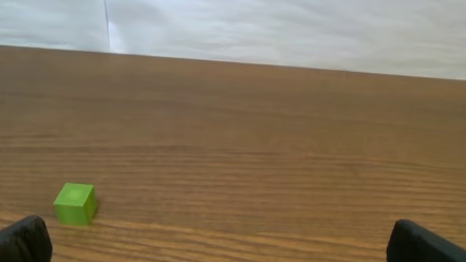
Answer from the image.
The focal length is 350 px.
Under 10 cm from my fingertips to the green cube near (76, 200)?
no
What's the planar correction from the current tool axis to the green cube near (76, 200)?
left: 12.8 cm / down: 12.4 cm
